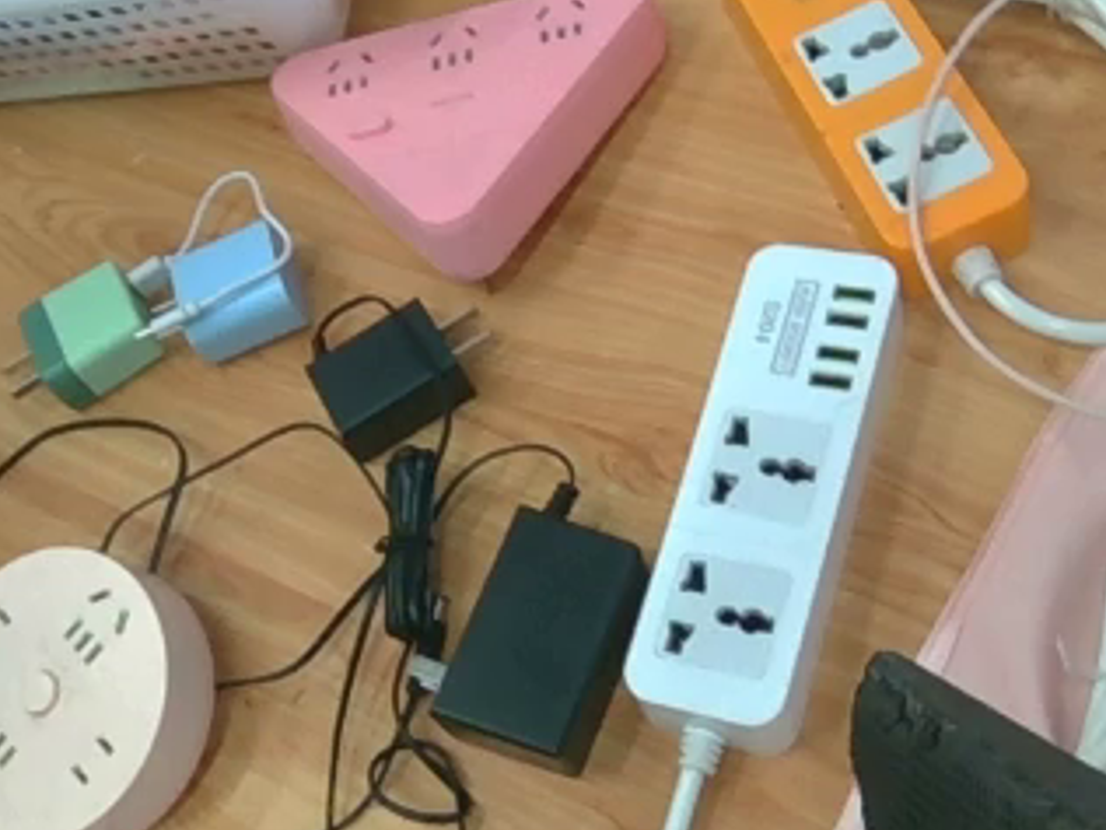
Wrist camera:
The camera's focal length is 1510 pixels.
### If I drag the white power strip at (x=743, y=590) straight away from the black adapter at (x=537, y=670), which way does it move in the image, right or left?
right

### After swapping the white power strip with the black adapter, is the white power strip on the right or left side of the black adapter, as seen by the camera?
left

